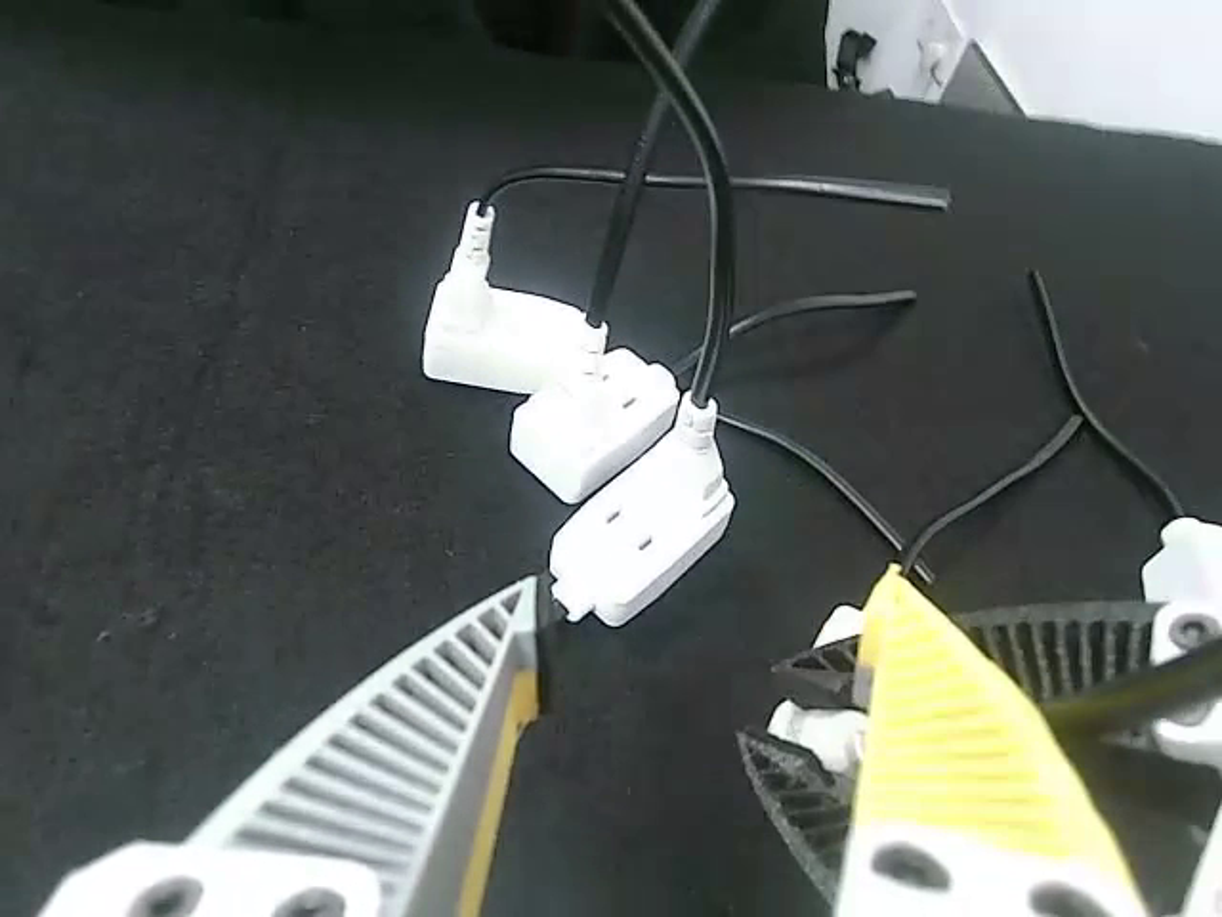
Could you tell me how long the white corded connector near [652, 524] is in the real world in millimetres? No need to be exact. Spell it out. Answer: Fifty-eight millimetres.
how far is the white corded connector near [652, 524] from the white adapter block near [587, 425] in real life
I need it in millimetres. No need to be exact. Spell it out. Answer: Thirty-six millimetres.
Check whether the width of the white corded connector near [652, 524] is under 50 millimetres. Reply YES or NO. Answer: YES.
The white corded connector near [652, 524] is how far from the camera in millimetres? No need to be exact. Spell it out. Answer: Two hundred thirty-one millimetres.
